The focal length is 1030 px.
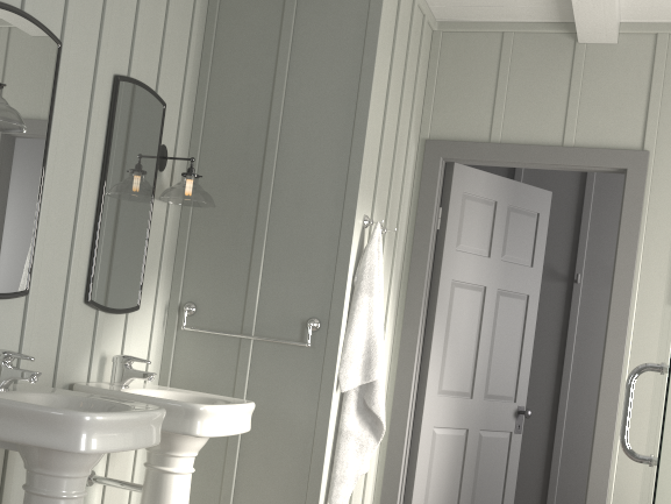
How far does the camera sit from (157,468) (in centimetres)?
359

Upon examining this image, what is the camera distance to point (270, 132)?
4275 mm

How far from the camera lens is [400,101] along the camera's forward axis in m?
4.71

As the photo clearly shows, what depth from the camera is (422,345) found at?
512 cm

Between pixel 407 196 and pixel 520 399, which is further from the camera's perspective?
pixel 520 399

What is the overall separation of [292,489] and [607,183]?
3039mm

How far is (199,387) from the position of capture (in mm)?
4246

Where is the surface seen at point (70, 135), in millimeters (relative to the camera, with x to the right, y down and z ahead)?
(-895, -396, 3422)

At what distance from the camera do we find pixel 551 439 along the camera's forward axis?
6126mm

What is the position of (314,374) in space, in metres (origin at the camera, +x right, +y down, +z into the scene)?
(-0.08, 0.49, 4.12)

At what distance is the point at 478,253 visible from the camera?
5.32m

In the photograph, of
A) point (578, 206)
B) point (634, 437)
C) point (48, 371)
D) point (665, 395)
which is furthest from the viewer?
point (578, 206)

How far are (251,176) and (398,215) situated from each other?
90 cm

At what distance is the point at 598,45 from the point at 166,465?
2.85m

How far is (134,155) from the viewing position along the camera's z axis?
385 centimetres

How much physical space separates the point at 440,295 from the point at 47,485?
2.68 meters

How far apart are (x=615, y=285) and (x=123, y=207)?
2.31 meters

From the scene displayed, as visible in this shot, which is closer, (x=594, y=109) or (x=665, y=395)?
(x=665, y=395)

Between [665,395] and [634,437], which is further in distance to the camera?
[634,437]

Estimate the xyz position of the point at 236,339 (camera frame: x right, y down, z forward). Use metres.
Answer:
(-0.41, 0.36, 4.23)

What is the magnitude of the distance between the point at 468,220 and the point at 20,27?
2764 mm

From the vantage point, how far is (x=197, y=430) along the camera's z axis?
3403 mm

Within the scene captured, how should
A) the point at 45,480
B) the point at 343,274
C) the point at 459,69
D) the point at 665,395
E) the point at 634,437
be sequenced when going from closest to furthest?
the point at 665,395
the point at 45,480
the point at 343,274
the point at 634,437
the point at 459,69
